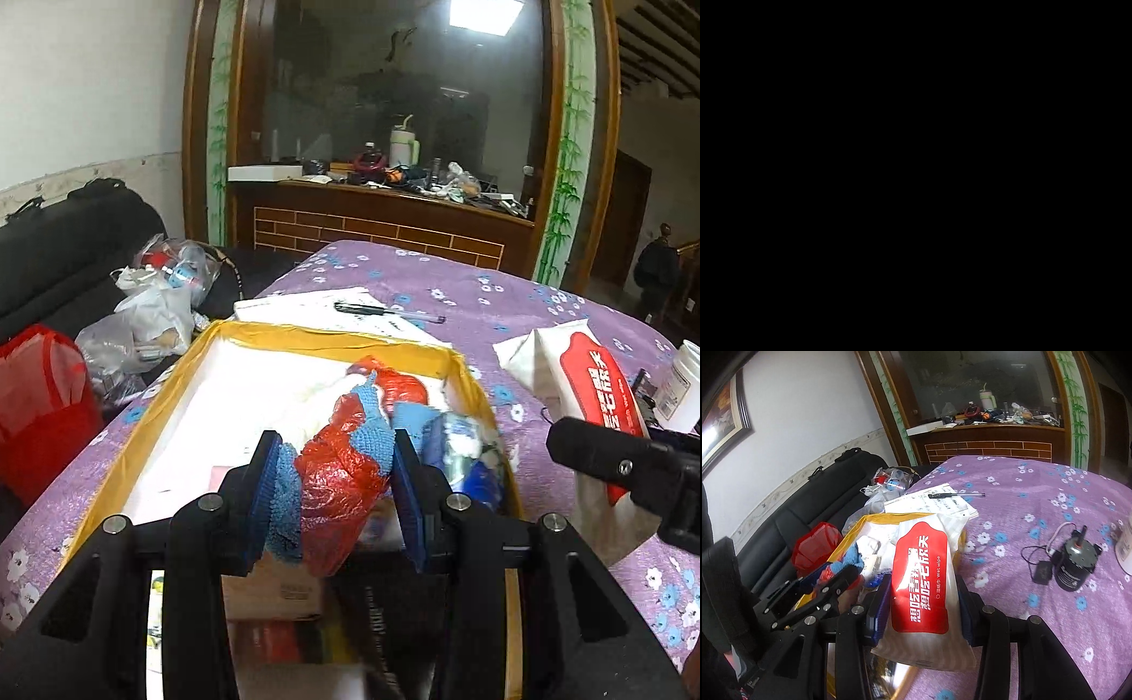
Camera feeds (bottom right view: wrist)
| estimated depth of the pen near (955,494) (metres) | 0.397 |
| depth of the purple flowered tablecloth near (1037,491) (metres) | 0.326 |
| the red label near (920,581) or the point at (974,616) in front | point at (974,616) |
| the point at (938,393) depth estimate (metres) | 0.972 |
